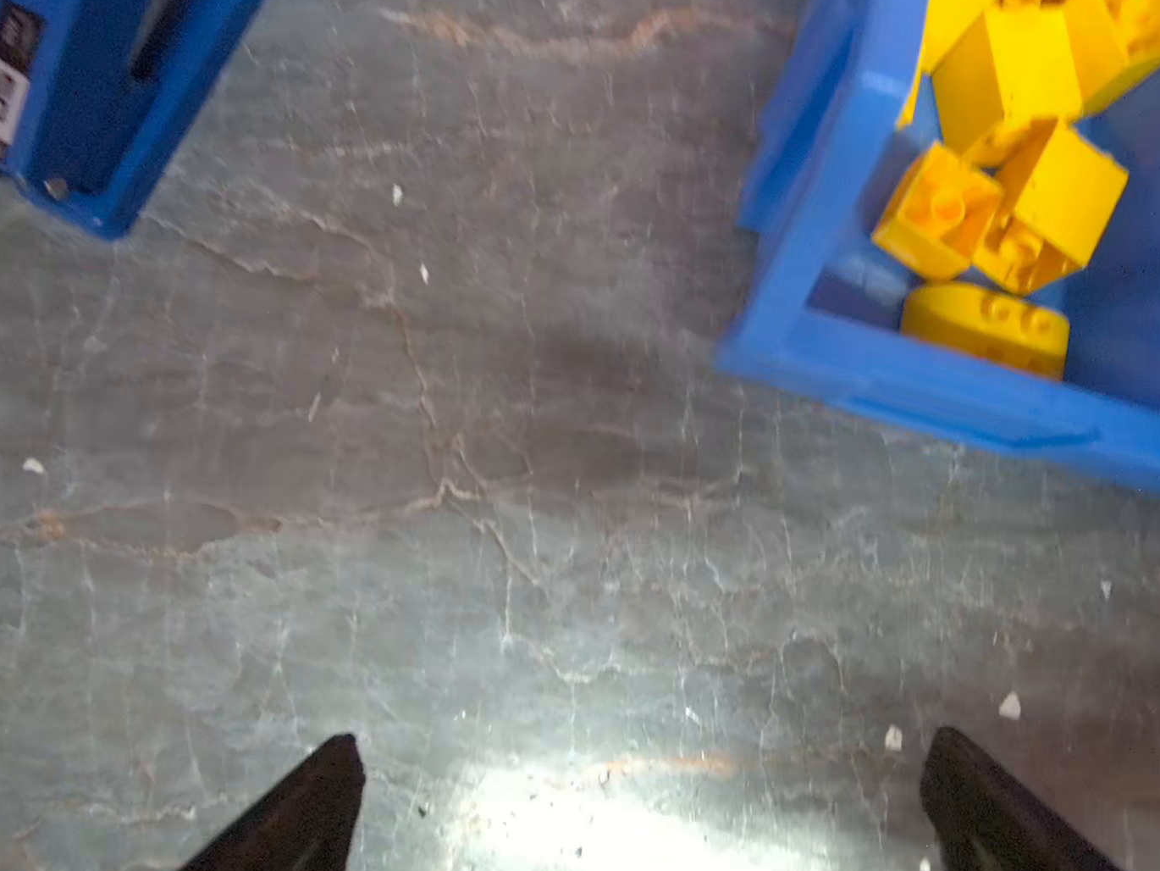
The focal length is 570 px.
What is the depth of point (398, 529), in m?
0.20
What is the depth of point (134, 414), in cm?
19.1
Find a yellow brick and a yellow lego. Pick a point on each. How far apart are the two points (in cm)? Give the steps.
Yellow brick: pixel (1131, 24), depth ≈ 20.3 cm
Yellow lego: pixel (956, 317), depth ≈ 20.6 cm
Offset across the image ≈ 11.4 cm
Depth offset = 20.6 - 20.3 = 0.3 cm
Distance = √(offset across the image² + depth offset²) = √(11.4² + 0.3²) = 11.4 cm
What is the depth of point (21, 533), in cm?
18.4
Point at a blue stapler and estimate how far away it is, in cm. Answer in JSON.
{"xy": [109, 27], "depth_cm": 17.0}
